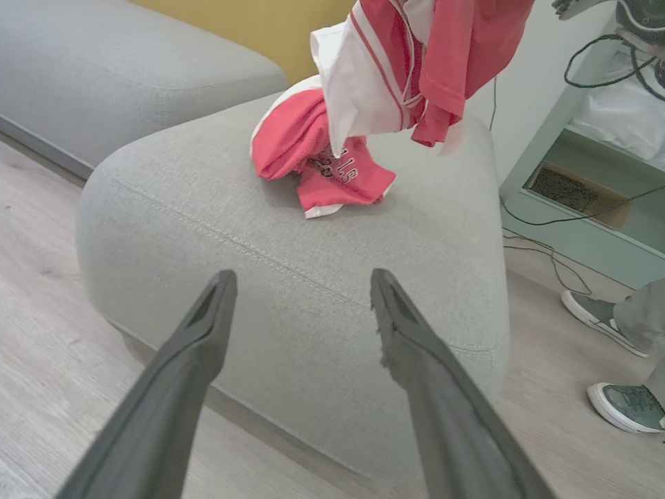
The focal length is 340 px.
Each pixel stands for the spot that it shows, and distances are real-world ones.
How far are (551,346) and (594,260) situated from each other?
2.118 feet

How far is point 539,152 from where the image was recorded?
1265 mm

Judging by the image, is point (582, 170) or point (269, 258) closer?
point (269, 258)

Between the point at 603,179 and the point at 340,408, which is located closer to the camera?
the point at 340,408

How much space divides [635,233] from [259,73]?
144.0 centimetres

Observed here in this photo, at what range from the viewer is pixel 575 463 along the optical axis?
2.178 ft

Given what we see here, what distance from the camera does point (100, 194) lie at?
0.385m

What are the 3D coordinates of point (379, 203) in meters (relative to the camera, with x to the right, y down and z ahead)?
(0.057, -0.057, 0.419)

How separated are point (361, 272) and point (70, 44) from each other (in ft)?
2.572

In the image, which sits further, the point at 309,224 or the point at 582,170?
the point at 582,170

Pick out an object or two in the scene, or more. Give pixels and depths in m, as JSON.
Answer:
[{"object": "seat", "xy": [287, 229], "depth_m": 0.358}]

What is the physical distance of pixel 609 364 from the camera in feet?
3.046

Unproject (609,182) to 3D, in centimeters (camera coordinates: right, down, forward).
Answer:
(100.9, -24.5, 125.5)

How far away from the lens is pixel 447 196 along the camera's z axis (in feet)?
1.636

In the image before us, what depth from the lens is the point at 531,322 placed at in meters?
0.966

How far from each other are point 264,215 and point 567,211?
4.414ft

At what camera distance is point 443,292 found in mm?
354

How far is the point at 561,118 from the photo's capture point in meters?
1.182
